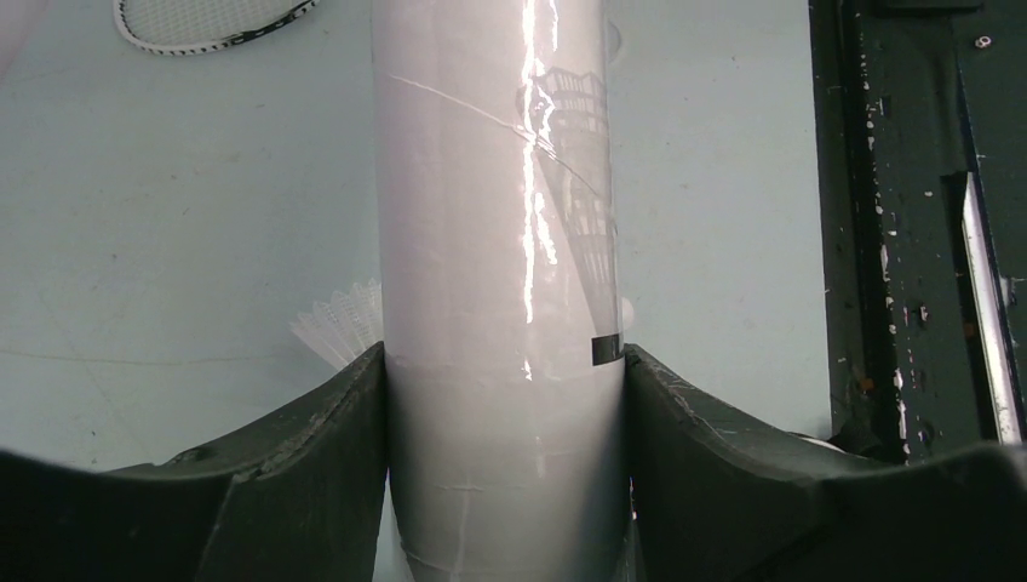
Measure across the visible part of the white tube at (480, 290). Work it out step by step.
True size ≈ 5.3 cm
Endpoints: (384, 295), (616, 284)
Size in pixels = √((616 - 384)² + (295 - 284)²) = 232 px
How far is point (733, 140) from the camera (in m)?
0.365
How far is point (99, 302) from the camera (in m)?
0.380
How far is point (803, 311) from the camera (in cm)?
31.8
